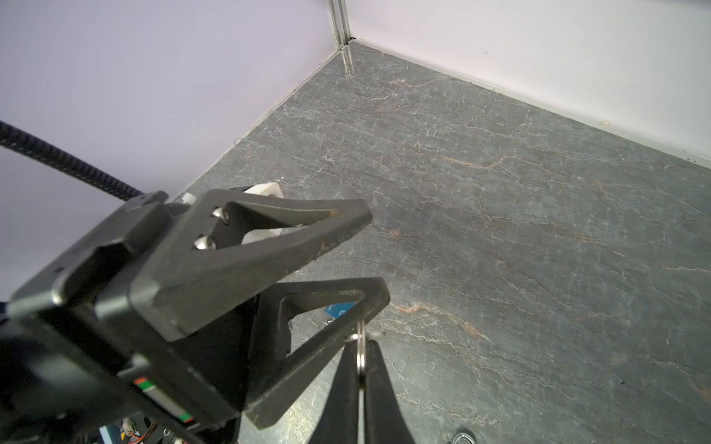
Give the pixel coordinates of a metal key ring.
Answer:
[360,346]

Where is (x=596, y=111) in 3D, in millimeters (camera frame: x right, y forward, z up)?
(431, 453, 174)

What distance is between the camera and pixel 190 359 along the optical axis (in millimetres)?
81

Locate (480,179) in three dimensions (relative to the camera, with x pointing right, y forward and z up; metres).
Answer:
(0.210, 0.433, 0.056)

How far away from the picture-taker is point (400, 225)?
1.374ft

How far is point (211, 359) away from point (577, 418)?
0.391m

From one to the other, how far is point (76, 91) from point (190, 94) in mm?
161

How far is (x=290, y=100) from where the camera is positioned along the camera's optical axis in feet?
2.014

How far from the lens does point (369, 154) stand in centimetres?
49.8

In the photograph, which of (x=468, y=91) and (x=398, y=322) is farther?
(x=468, y=91)

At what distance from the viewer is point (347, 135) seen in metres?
0.530

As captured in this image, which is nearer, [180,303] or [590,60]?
[180,303]

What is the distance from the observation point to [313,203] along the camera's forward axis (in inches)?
4.61

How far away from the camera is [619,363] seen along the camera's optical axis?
0.969 ft

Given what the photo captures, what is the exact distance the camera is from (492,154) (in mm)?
451

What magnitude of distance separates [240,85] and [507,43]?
568mm

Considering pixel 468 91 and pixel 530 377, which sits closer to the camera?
pixel 530 377

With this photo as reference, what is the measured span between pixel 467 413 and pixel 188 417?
12.71 inches
